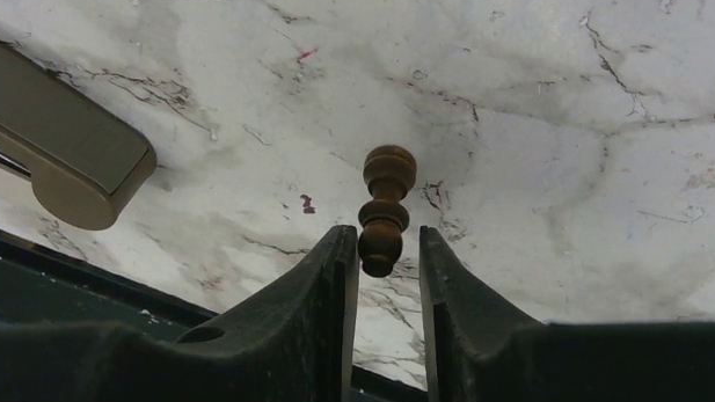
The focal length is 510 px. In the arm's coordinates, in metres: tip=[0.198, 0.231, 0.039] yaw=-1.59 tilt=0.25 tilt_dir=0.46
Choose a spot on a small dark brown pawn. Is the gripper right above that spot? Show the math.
Small dark brown pawn: pixel (389, 162)
Where the gripper would land: (387, 236)
Offset right in the image ≈ -0.001 m
Offset up in the image ≈ 0.013 m
Image right, in the arm's axes = (cos(yaw), sin(yaw)) = (cos(-1.59), sin(-1.59)) = (-0.019, -1.000)
Image up, in the arm's axes = (-sin(yaw), cos(yaw)) = (1.000, -0.019)
Move = offset right × image right + offset up × image up = -0.001 × (-0.019, -1.000) + 0.013 × (1.000, -0.019) = (0.013, 0.001) m
New position = tip + move = (0.198, 0.231) + (0.013, 0.001) = (0.211, 0.232) m
Distance to move = √(0.013² + 0.001²) = 0.013 m
Lined up (within 0.02 m)? 0.013 < 0.02, so yes
